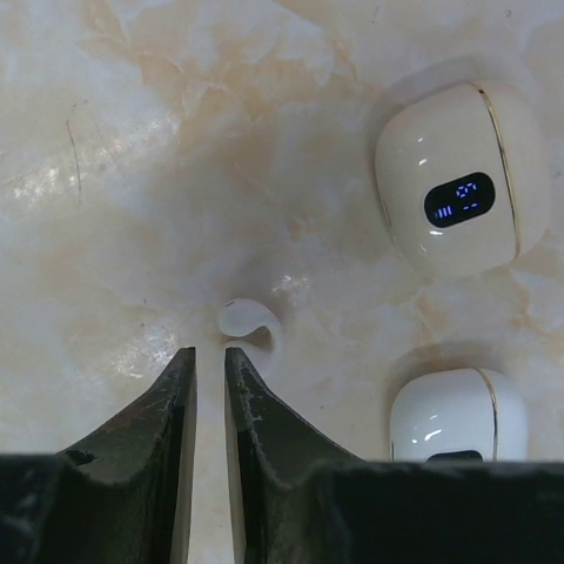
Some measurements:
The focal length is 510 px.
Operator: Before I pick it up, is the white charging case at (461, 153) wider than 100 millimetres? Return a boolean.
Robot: False
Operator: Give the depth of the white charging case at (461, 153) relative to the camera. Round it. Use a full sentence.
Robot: The distance from the camera to the white charging case at (461, 153) is 13 centimetres.
